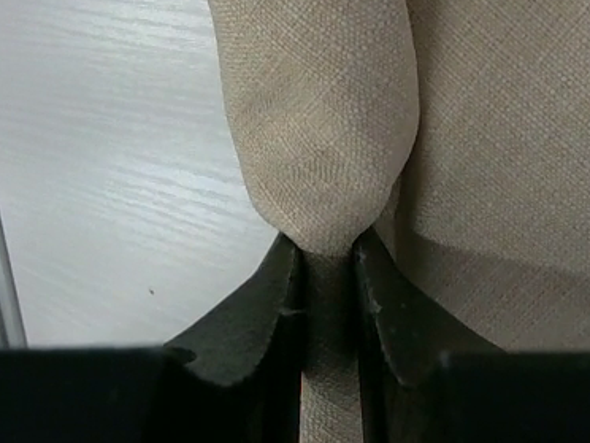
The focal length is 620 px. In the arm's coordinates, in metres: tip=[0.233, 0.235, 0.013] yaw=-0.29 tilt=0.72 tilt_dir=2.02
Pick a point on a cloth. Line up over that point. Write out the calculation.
Cloth: at (329, 262)
Spot straight below the gripper: (351, 221)
Error right in the picture ≈ 0.008 m, after correcting for the viewing angle (in raw pixels, the point is left of the landing spot)
Error up in the picture ≈ 0.004 m
Picture right, in the arm's axes = (cos(yaw), sin(yaw)) = (cos(-0.29), sin(-0.29)) = (0.958, -0.286)
Picture up, in the arm's axes = (-sin(yaw), cos(yaw)) = (0.286, 0.958)
Move = error right × picture right + error up × picture up = 0.008 × (0.958, -0.286) + 0.004 × (0.286, 0.958) = (0.009, 0.002) m
Target = tip + move = (0.233, 0.235) + (0.009, 0.002) = (0.242, 0.237) m
Distance to move = √(0.009² + 0.002²) = 0.009 m
Lined up already (within 0.02 m)? 0.009 < 0.02, so yes
